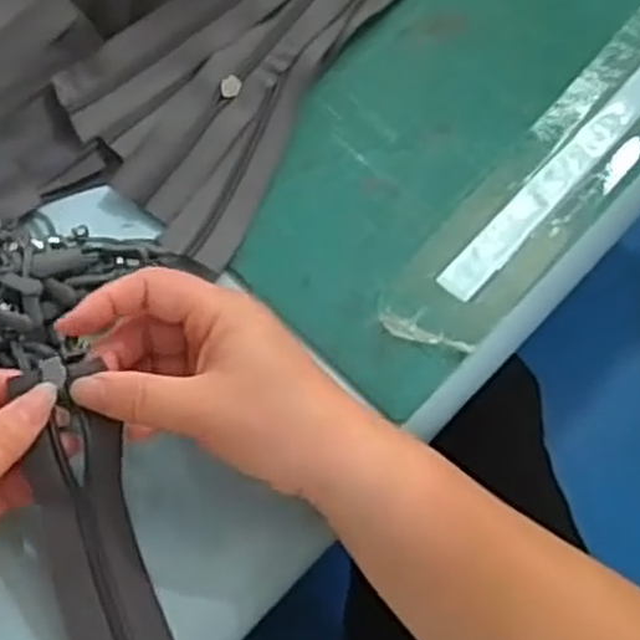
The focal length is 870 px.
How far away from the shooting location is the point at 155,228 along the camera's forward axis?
0.45m

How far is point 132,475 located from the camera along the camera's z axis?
0.40 meters

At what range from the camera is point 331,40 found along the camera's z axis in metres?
0.49

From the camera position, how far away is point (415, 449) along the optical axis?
36.6 cm

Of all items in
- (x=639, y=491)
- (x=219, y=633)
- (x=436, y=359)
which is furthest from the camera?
(x=639, y=491)

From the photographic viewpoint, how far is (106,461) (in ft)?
1.25

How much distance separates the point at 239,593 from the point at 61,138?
24.4 cm

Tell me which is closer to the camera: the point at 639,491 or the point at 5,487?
the point at 5,487

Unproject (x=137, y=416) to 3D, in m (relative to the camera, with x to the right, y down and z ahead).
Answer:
(-0.075, 0.039, 0.359)

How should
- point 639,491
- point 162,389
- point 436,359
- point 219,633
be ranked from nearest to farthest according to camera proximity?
point 162,389 < point 219,633 < point 436,359 < point 639,491

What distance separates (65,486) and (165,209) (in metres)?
0.16

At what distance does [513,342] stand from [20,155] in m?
0.27

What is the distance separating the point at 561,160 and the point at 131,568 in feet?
0.99

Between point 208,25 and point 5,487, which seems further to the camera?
point 208,25

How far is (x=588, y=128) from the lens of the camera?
19.19 inches

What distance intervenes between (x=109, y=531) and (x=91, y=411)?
5.4cm

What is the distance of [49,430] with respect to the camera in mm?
368

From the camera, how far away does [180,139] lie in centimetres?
46.7

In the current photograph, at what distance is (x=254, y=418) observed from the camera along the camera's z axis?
347 millimetres

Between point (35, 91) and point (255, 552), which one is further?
point (35, 91)

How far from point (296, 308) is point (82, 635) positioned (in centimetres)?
17.6

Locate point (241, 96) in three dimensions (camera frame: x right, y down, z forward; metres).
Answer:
(-0.044, -0.126, 0.477)

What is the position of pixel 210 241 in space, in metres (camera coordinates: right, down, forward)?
(-0.057, -0.041, 0.450)
